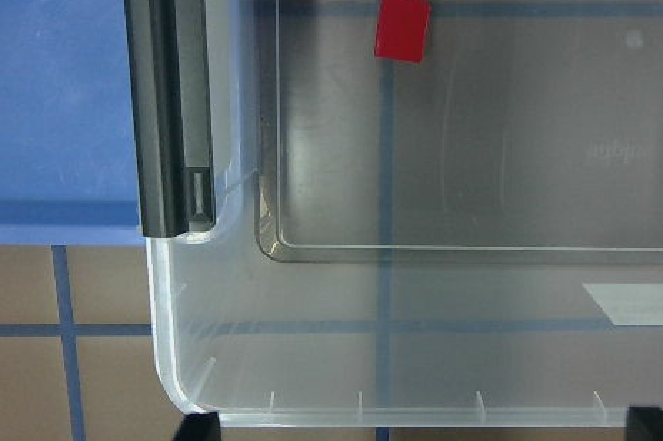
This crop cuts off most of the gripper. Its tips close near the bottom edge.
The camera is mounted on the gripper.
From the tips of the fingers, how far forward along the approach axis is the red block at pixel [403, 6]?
roughly 274 mm

